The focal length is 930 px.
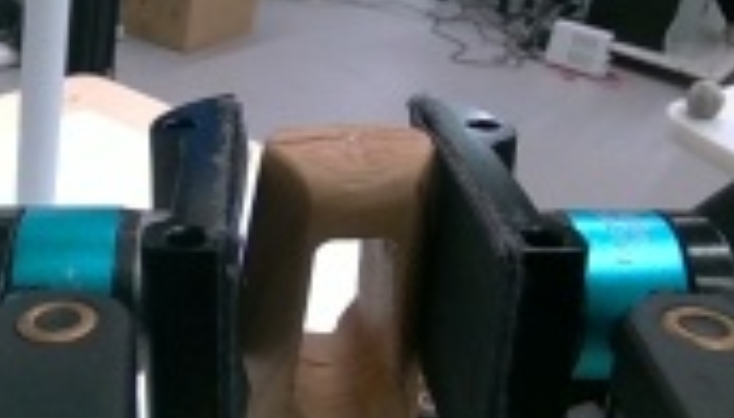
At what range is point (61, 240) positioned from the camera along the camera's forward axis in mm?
81

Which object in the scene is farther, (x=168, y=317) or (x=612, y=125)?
(x=612, y=125)

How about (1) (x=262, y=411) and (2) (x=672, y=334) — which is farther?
(1) (x=262, y=411)

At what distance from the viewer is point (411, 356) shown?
0.332 feet

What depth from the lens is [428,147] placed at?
3.86 inches

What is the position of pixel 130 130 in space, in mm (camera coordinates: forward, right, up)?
(700, -184, 61)

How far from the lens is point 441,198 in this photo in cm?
9.5

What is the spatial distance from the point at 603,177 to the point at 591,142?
242mm

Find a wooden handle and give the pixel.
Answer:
(334, 330)

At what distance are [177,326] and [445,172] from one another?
3.2 cm

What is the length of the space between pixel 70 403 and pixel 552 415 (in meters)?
0.043

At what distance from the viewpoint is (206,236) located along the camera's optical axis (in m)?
0.081

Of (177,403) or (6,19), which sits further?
(6,19)

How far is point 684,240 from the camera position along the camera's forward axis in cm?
8.6

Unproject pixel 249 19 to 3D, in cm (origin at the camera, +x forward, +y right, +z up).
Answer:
(299.1, -39.0, 62.4)

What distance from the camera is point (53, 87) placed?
391 mm

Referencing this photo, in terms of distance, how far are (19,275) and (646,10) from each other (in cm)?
357.6

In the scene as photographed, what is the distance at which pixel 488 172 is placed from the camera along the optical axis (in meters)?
0.092
